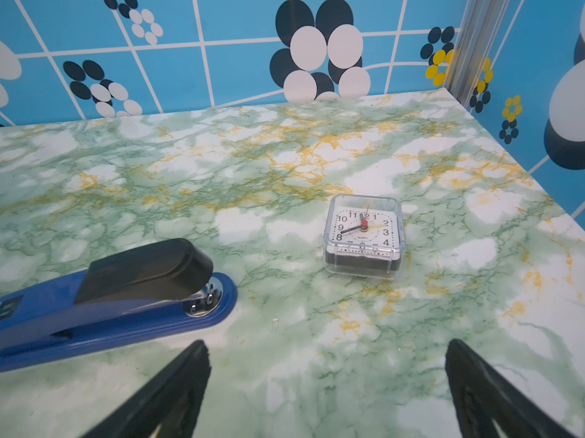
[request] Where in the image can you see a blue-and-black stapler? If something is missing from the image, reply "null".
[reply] (x=88, y=303)
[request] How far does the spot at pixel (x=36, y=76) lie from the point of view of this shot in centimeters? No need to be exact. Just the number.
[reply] 39
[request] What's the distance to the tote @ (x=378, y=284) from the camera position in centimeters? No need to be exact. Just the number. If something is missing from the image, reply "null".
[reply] null
